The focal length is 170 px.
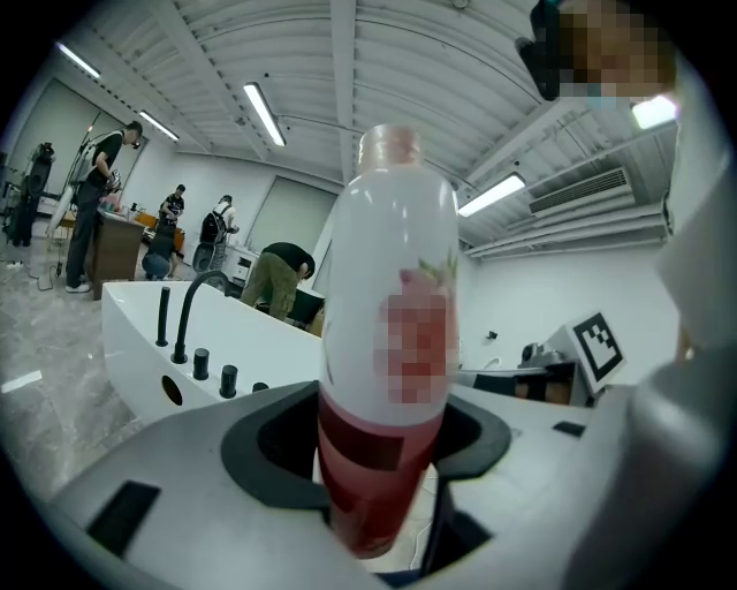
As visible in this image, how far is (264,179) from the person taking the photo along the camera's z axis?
326.4cm

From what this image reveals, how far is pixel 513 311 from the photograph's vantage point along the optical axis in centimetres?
238.4

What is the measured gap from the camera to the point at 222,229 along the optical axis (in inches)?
82.80

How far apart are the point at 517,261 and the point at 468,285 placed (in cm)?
123.7

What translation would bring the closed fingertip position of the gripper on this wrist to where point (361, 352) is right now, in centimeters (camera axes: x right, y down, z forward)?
(-1.0, -3.2, -4.8)

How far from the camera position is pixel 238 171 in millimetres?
3137

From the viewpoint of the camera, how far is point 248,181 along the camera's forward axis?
3210 millimetres

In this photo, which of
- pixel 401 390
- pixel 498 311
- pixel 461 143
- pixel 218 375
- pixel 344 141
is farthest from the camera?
pixel 498 311

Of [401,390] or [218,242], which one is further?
[218,242]

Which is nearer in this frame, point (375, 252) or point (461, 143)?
point (375, 252)

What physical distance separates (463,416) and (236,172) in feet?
17.761

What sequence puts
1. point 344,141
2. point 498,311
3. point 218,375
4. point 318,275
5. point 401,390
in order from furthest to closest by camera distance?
point 318,275, point 498,311, point 344,141, point 218,375, point 401,390

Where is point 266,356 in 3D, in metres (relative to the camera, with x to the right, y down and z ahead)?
(-0.446, 0.275, 0.681)

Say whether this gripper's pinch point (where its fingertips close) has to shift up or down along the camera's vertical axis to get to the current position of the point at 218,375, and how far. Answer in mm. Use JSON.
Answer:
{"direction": "down", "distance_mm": 202}

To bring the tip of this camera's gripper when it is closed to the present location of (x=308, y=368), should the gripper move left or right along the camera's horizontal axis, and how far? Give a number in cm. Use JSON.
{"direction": "left", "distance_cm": 28.7}

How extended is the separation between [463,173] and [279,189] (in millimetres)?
3734

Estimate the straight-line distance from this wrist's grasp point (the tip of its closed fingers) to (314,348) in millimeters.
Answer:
1068

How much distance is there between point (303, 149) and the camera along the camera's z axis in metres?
2.653

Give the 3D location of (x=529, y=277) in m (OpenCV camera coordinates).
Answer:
(2.666, -0.286, 2.257)

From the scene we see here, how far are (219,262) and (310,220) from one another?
6.602 feet

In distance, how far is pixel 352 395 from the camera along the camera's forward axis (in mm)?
62

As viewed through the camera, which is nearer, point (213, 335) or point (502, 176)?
point (213, 335)

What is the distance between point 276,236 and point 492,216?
14.037 ft

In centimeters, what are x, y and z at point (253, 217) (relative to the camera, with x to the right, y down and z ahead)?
(-254.1, -172.9, 329.5)

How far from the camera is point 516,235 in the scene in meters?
2.217

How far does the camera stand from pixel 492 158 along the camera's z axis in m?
1.354

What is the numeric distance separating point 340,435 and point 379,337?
0.163ft
